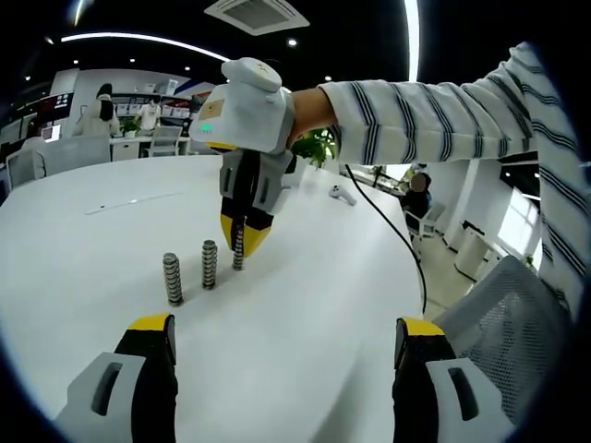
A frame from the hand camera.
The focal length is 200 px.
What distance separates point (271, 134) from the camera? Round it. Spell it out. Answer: fourteen centimetres
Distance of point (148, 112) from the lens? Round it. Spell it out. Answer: two hundred ninety centimetres
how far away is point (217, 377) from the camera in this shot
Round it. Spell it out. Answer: eleven centimetres
